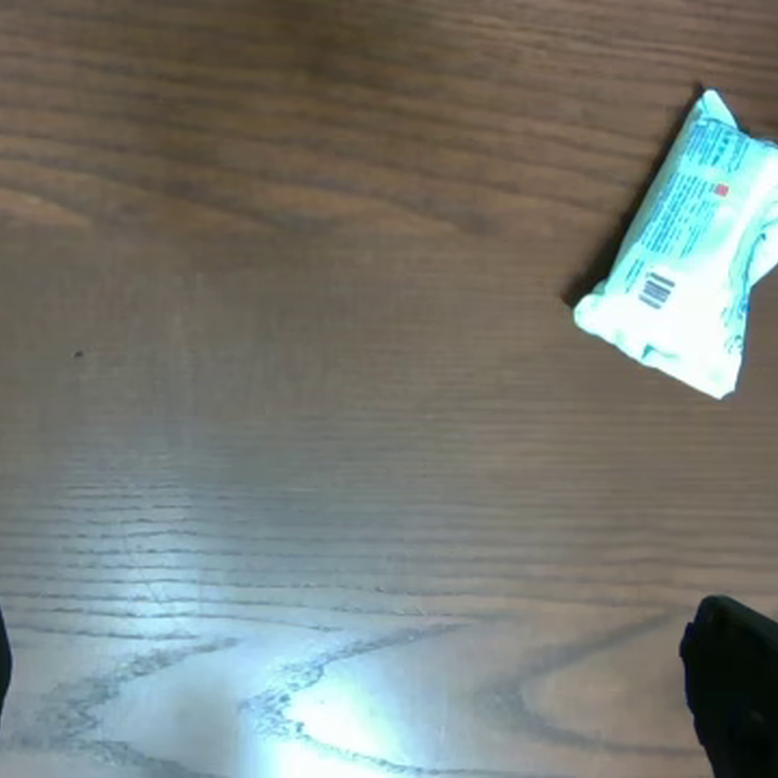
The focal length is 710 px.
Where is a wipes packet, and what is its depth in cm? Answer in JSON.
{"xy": [735, 202], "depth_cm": 30.8}
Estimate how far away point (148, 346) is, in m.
0.304
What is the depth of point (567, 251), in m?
0.329
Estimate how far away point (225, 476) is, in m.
0.312
